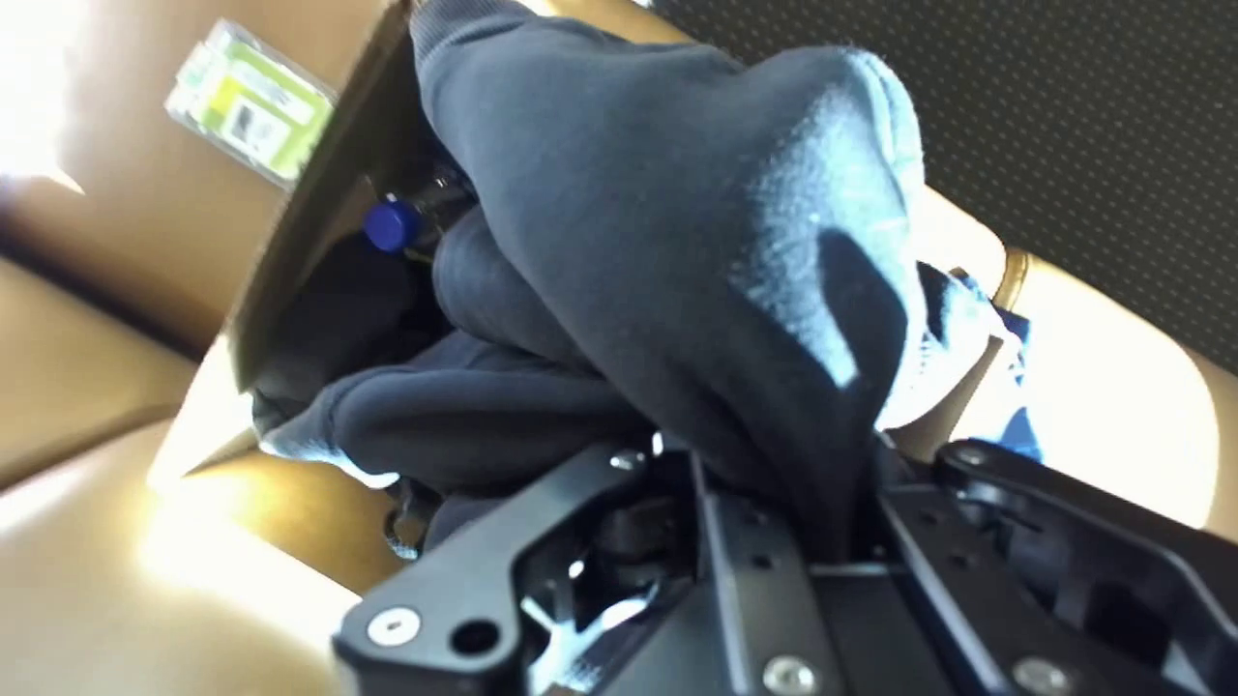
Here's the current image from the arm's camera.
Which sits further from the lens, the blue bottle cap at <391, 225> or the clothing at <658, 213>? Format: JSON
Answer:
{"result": "blue bottle cap"}
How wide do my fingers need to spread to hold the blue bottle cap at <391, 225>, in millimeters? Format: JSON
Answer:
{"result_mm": 34}
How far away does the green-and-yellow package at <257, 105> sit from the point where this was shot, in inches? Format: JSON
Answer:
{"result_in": 24.0}
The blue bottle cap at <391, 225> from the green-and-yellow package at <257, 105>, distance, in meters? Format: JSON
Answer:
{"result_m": 0.267}
